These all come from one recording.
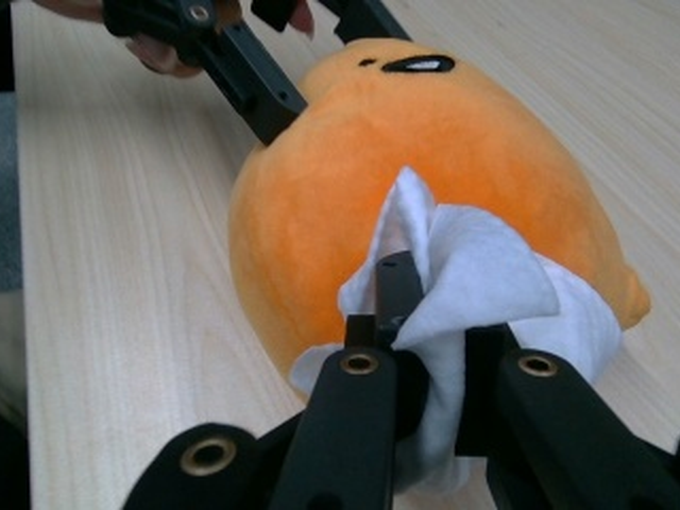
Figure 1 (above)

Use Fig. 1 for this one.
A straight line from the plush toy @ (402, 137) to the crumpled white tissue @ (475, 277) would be 4.8 cm long.
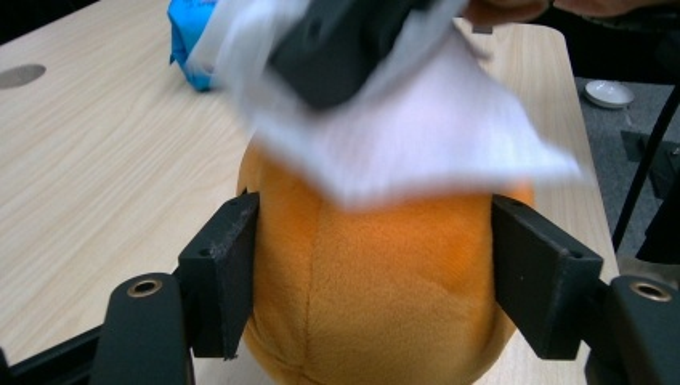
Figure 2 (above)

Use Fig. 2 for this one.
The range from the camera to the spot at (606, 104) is 134.2 cm.
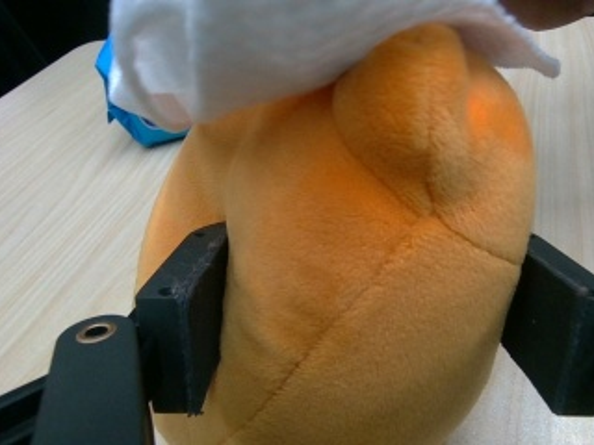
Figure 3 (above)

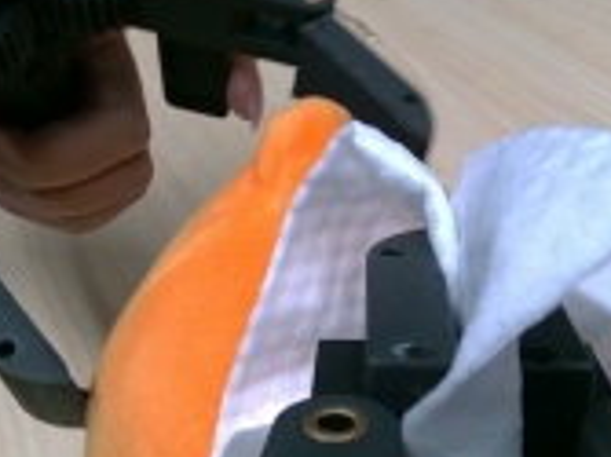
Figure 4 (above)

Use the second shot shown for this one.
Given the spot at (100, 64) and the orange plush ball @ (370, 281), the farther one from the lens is the spot at (100, 64).
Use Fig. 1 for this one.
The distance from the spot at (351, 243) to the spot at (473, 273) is 3.1 cm.
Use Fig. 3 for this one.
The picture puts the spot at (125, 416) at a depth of 5.0 cm.
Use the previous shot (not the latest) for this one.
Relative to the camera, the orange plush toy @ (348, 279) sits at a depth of 6.6 cm.
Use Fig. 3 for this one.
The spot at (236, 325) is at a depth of 7.8 cm.
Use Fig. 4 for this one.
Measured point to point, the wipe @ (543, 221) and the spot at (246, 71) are 13.0 cm apart.
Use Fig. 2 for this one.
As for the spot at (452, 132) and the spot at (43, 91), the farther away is the spot at (43, 91).
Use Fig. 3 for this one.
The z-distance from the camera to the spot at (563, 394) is 7.0 cm.
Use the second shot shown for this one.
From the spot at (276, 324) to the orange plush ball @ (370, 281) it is 2.3 cm.
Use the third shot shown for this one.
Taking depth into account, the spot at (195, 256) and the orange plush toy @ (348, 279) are 3.1 cm apart.
